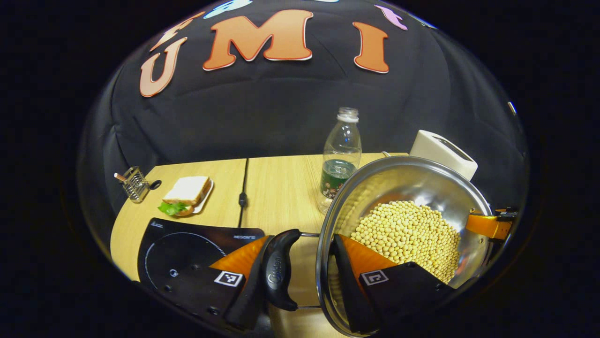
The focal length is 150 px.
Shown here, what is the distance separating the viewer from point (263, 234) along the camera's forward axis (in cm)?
21.5

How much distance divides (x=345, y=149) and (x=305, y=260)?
226 millimetres

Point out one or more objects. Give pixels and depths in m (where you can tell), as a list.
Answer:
- induction cooktop (187, 244): 0.168 m
- clear bottle (341, 159)
- wire holder (133, 184)
- plate (207, 195): 0.322 m
- steel pot (403, 180): 0.198 m

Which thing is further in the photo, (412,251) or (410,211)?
(410,211)

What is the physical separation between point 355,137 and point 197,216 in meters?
0.373

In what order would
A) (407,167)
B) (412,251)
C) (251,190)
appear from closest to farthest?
(412,251) → (407,167) → (251,190)

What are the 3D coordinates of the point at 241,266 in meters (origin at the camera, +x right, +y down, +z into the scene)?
(-0.040, 0.076, 0.078)

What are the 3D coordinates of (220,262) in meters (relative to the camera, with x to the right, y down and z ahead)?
(-0.058, 0.077, 0.078)

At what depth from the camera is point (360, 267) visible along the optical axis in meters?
0.073

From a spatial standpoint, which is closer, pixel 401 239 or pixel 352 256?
pixel 352 256

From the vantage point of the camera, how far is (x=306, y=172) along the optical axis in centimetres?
44.2

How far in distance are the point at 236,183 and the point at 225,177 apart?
2.01 inches

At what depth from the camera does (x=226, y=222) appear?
0.902 feet

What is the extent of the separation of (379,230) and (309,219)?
0.529ft

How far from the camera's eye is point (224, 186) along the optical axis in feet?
1.215

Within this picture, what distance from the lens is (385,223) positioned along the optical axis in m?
0.177

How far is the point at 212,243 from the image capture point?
0.181 m

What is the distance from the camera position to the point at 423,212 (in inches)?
6.97
